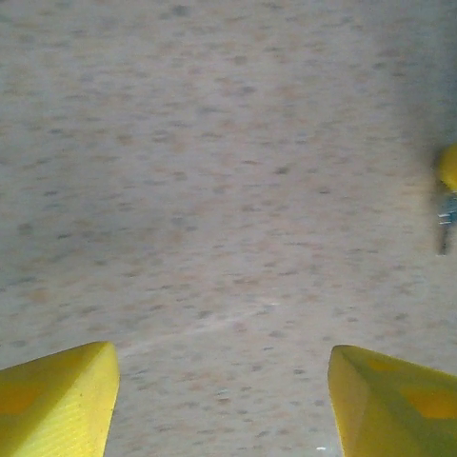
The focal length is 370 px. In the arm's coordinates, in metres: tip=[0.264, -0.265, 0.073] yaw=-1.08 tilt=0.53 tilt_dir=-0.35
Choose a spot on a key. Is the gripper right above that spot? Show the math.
Key: at (450, 214)
Where the gripper would land: (161, 294)
Offset right in the picture ≈ 0.163 m
Offset up in the picture ≈ 0.027 m
Picture right, in the arm's axes = (cos(yaw), sin(yaw)) = (cos(-1.08), sin(-1.08)) = (0.471, -0.882)
Picture up, in the arm's axes = (-sin(yaw), cos(yaw)) = (0.882, 0.471)
Move = offset right × picture right + offset up × picture up = 0.163 × (0.471, -0.882) + 0.027 × (0.882, 0.471) = (0.101, -0.131) m
Target = tip + move = (0.264, -0.265) + (0.101, -0.131) = (0.365, -0.396) m
Length of the move = √(0.101² + (-0.131)²) = 0.165 m
Lined up (within 0.02 m)? 0.165 ≥ 0.02, so no
